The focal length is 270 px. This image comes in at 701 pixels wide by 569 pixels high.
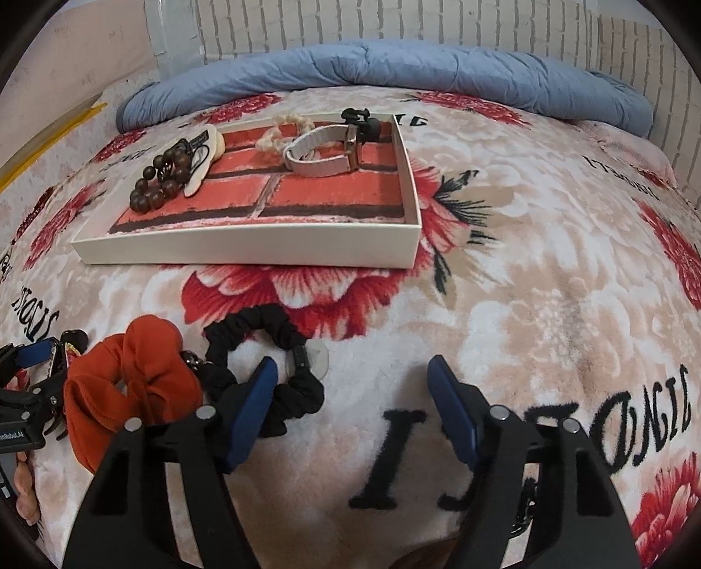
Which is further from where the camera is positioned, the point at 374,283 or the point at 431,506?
the point at 374,283

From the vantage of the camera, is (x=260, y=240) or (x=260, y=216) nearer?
(x=260, y=240)

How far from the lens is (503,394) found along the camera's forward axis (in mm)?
112

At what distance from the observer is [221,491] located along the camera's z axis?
43mm

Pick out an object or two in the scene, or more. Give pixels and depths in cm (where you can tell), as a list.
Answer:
- black scrunchie (267,350)
- rolled blue quilt (394,65): 52.4 cm
- floral fleece blanket (547,285): 15.2 cm
- orange scrunchie (127,385)
- white brick wall (394,22)

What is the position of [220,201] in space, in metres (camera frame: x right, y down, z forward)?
(-0.124, -0.081, 0.225)

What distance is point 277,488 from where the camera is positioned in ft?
0.291

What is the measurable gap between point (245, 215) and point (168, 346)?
0.438ft

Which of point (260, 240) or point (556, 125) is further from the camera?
point (556, 125)

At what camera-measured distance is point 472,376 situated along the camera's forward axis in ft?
0.396

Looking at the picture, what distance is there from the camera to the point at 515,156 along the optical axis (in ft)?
0.892

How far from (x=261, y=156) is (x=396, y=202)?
18.5cm

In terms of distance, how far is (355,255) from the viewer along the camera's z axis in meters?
0.158

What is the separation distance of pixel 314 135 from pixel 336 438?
10.36 inches

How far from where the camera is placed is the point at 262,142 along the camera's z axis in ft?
0.838

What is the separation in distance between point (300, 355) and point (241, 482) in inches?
2.72

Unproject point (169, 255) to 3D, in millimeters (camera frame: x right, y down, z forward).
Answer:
(-135, -23, 167)

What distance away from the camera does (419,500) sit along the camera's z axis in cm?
8.4
